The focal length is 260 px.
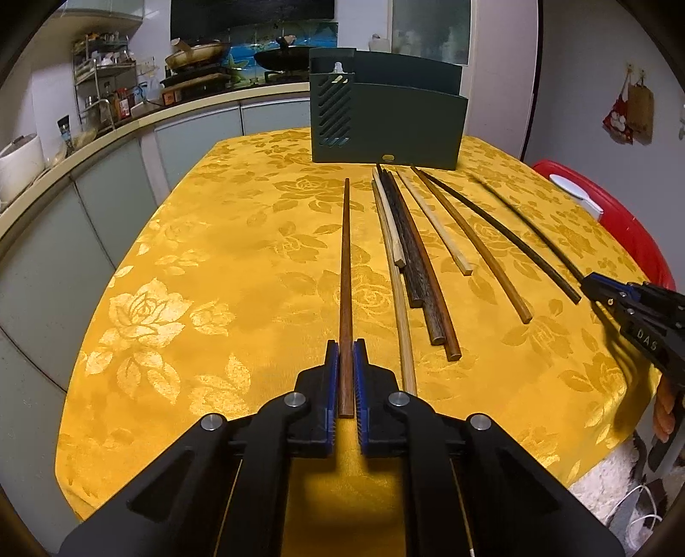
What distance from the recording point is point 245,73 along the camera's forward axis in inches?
40.30

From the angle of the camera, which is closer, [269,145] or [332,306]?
[332,306]

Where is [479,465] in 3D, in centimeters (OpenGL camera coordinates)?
(3.3, -4.3, -4.5)

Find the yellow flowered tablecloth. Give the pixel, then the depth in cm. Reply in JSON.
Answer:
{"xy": [193, 300], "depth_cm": 15.6}

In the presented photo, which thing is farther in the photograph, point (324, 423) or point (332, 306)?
point (332, 306)

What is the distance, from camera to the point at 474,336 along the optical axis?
13.8 cm

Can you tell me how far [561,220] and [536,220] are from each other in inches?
2.68

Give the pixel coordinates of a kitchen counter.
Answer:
(86,150)

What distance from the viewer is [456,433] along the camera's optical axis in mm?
62

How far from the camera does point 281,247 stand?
196 mm

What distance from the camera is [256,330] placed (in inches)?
5.58

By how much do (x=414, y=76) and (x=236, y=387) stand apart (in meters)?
0.405

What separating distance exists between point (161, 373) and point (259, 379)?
0.060m

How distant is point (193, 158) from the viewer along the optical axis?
84.0 cm

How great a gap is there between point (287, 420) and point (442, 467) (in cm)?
4.3

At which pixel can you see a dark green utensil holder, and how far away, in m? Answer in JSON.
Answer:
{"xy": [385, 129], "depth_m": 0.298}

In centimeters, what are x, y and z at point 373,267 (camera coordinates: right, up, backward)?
(2.2, 1.2, -18.0)

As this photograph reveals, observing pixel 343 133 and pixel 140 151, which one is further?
pixel 140 151

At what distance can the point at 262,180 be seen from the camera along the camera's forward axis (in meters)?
0.295

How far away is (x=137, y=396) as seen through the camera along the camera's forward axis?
0.104 metres
